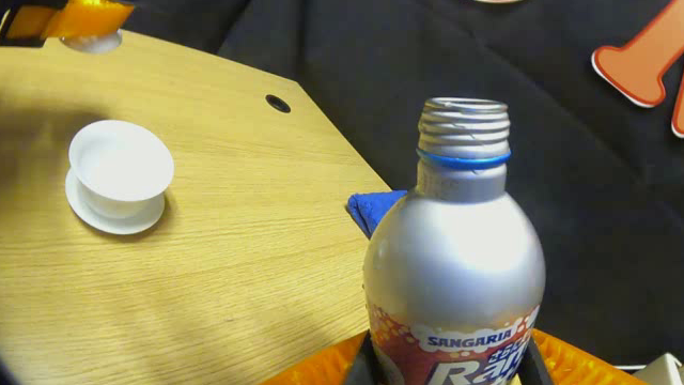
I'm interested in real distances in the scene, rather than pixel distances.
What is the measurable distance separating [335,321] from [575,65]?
41.7 cm

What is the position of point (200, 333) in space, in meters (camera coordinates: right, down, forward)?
(-0.108, 0.108, 0.209)

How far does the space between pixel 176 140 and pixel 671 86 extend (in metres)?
0.58

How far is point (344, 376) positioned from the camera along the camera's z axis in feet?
0.35

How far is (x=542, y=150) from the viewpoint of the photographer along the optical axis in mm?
365

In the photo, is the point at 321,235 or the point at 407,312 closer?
the point at 407,312

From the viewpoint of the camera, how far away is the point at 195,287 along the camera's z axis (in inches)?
9.47

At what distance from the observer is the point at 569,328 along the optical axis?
36.0 cm

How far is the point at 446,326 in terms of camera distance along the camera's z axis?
8.4 centimetres

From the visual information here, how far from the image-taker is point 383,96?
556mm

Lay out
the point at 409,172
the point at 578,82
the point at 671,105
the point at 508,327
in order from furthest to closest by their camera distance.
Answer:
the point at 409,172, the point at 578,82, the point at 671,105, the point at 508,327

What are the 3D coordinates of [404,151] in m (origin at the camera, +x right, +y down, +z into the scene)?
(0.096, -0.073, 0.526)

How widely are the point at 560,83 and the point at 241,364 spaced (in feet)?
1.51

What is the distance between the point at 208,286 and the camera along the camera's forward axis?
0.25 m

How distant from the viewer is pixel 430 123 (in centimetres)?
8.7

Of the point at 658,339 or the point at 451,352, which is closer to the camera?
the point at 451,352

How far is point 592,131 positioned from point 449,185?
1.162 ft

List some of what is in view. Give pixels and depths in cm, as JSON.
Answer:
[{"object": "table", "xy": [184, 303], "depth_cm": 22.3}]
